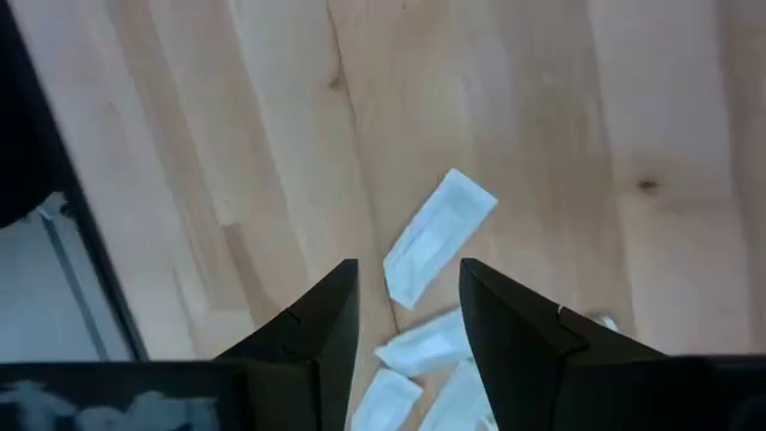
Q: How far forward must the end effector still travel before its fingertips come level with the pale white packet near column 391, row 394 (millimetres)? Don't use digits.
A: Forty-nine millimetres.
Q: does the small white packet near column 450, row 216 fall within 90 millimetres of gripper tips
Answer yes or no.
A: Yes.
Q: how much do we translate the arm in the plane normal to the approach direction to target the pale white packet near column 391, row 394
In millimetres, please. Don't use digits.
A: Left six millimetres, down ninety-one millimetres.
